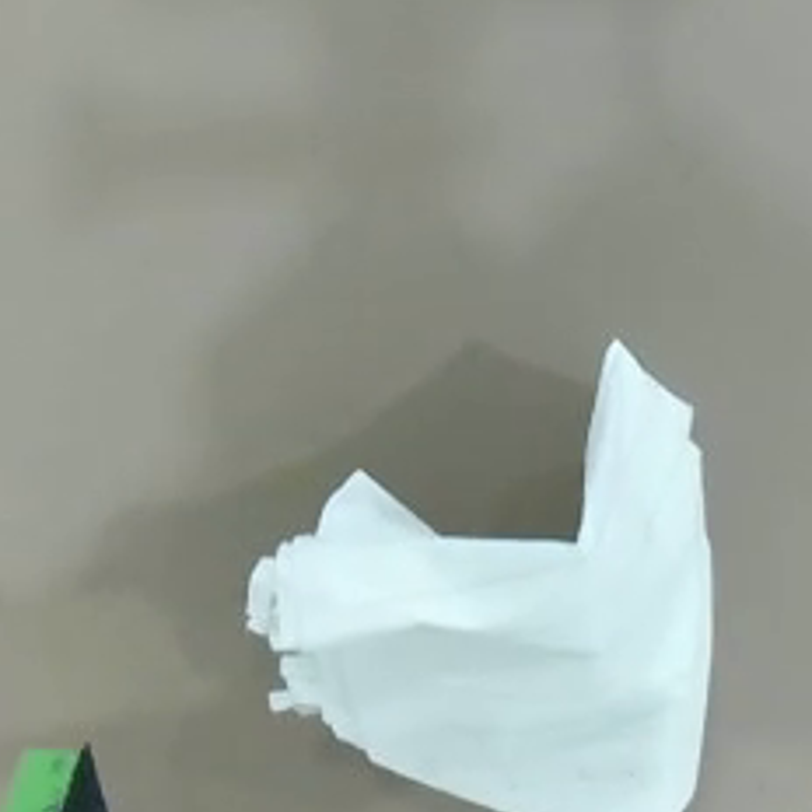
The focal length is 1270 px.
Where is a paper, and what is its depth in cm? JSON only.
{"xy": [526, 680], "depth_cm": 15.3}
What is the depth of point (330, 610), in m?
0.146
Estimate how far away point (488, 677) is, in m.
0.153
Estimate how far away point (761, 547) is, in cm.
18.7
